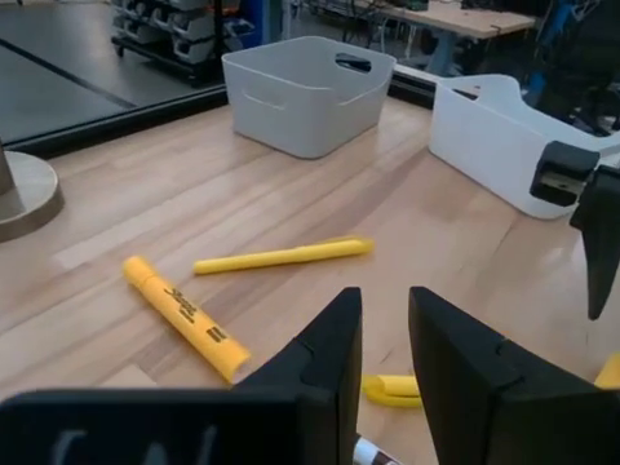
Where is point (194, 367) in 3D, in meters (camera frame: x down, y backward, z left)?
(0.078, -0.246, 0.066)

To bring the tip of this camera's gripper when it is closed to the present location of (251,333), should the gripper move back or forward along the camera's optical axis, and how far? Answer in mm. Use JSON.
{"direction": "forward", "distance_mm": 161}

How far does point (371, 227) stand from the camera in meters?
0.370

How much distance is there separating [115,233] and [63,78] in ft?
10.660

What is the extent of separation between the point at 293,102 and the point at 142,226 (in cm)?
19.0

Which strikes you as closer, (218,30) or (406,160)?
(406,160)

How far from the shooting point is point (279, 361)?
0.068m

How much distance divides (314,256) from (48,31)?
448.2 cm

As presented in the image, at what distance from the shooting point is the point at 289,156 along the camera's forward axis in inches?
18.46

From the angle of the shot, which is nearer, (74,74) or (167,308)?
(167,308)

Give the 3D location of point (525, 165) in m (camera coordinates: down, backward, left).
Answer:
(-0.065, -0.389, -0.209)

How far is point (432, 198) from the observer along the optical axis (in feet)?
1.378

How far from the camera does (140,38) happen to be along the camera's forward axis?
10.895 ft

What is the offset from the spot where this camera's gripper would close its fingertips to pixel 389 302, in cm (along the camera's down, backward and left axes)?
(3.1, -19.0, -3.7)

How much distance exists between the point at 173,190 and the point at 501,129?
32.1 centimetres

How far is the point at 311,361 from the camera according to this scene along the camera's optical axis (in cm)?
6.7

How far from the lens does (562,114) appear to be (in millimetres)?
517

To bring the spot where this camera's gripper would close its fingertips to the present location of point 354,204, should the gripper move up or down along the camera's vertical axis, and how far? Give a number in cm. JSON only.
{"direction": "up", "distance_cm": 4.7}

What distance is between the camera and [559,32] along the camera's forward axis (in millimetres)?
490

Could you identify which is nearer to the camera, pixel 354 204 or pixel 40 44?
pixel 354 204

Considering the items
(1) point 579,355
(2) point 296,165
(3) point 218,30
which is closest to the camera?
(1) point 579,355

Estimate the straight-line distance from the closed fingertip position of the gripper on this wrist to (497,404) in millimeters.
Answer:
54

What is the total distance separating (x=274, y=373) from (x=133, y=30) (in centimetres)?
388.9

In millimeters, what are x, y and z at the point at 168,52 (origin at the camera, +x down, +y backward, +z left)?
(-1347, -3240, 1048)

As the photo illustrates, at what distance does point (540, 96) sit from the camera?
54.6 cm

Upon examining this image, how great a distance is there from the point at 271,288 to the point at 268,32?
3.068 m

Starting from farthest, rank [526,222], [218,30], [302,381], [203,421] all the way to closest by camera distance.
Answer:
[218,30], [526,222], [302,381], [203,421]
